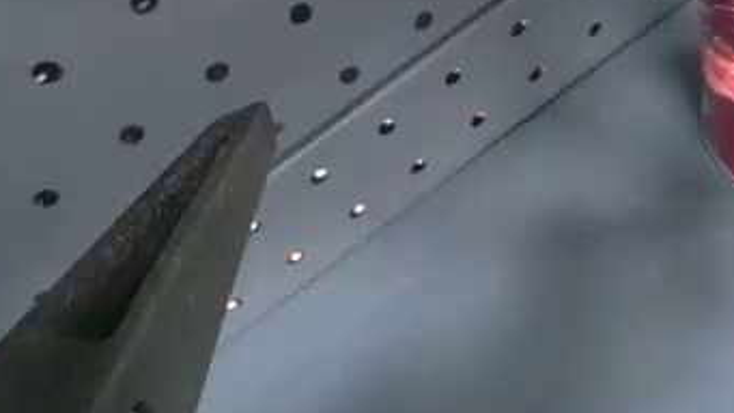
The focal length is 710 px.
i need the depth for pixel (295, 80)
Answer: ~7.5 in
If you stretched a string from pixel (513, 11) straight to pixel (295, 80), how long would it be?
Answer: ~2.7 in
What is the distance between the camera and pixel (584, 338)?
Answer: ~7.7 in
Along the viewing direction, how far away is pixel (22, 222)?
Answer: ~7.3 in
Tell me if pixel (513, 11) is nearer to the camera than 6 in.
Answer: nope
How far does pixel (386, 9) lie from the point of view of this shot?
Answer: ~7.3 in
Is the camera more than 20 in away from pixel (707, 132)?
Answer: nope
